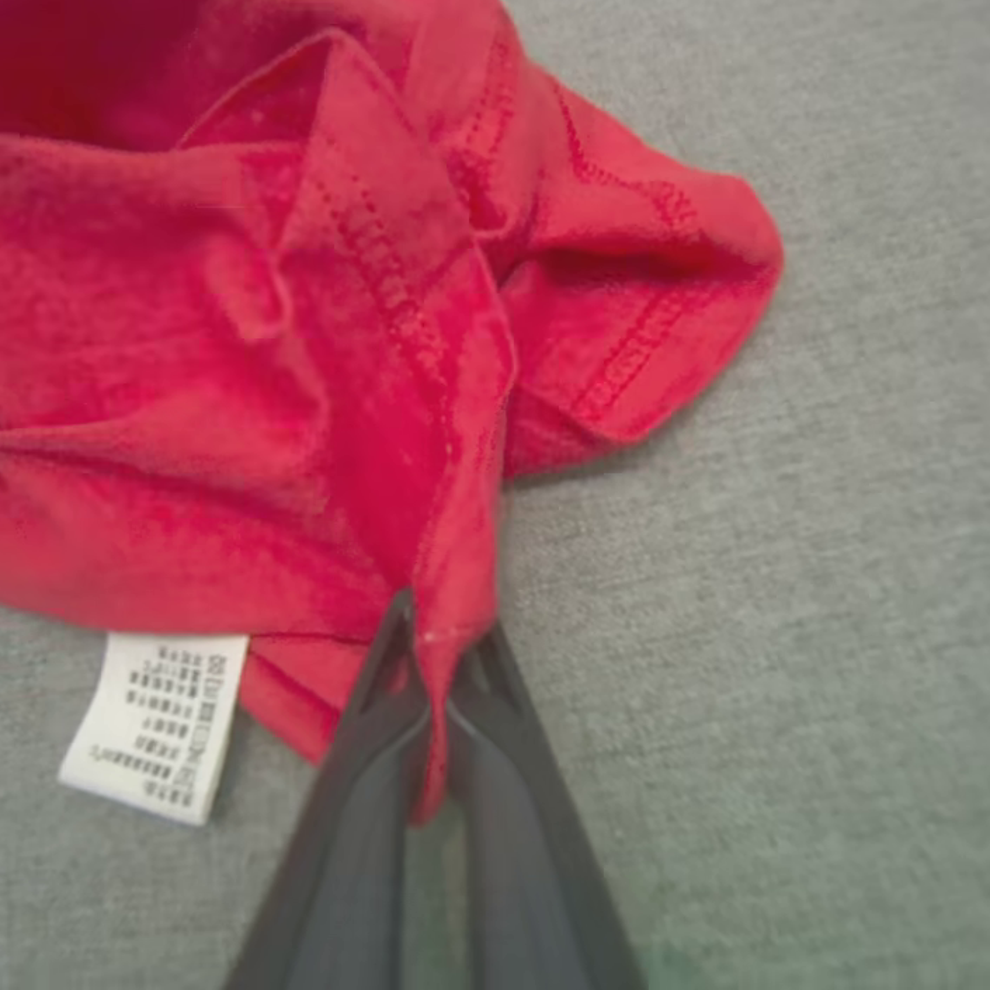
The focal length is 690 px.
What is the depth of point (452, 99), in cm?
10.1
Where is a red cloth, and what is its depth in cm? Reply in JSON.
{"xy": [200, 332], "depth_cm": 10.3}
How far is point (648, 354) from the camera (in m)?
0.106
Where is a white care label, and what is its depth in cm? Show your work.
Pixel: (156, 726)
Edges: (130, 806), (180, 636)
Size in the image = sqrt((180 - 130)^2 + (806 - 636)^2) = 177 px
Real size: about 2.4 cm
Depth = focal length * real size / size in the image = 690 * 2.4 / 177 = 9.4 cm
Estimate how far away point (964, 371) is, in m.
0.101
